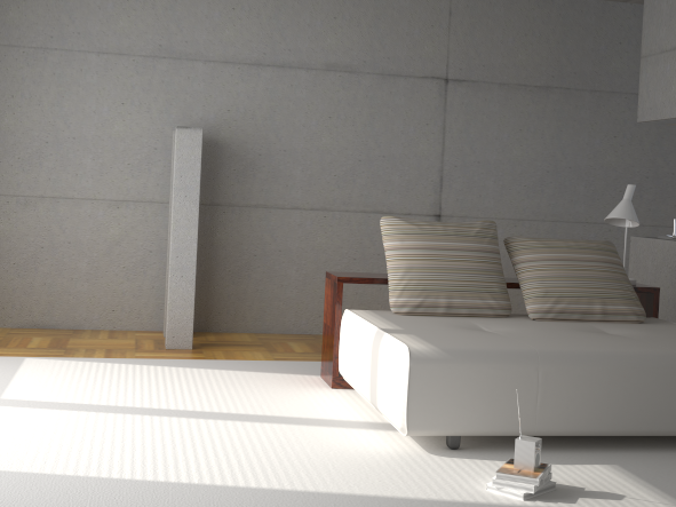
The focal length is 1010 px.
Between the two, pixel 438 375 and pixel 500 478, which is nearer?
pixel 500 478

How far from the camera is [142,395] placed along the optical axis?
6.01 metres

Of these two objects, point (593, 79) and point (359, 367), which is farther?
point (593, 79)

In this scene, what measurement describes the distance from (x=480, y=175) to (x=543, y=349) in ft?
13.7

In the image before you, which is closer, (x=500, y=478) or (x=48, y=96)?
(x=500, y=478)

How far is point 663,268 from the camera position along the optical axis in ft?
25.9

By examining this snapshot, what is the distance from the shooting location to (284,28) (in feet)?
28.4

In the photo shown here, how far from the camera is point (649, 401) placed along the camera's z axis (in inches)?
204

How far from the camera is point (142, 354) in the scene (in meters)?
7.44

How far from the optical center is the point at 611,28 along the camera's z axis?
9.24 meters

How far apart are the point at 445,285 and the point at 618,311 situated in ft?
3.66

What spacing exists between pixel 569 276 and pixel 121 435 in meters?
2.98

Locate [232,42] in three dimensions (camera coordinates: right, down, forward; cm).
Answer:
(-90, -180, 858)

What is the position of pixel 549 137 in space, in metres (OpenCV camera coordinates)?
(1.94, -1.06, 9.19)

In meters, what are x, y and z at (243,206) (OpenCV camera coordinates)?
(-0.82, -0.41, 8.69)

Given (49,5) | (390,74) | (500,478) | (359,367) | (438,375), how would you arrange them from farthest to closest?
(390,74) → (49,5) → (359,367) → (438,375) → (500,478)

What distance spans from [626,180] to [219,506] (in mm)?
6441

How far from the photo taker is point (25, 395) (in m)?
5.85

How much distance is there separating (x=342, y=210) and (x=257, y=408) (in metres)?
3.34

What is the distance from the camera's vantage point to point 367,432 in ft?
17.6

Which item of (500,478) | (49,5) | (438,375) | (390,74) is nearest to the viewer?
(500,478)

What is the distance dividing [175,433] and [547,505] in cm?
192

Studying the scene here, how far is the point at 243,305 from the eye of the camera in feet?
28.7
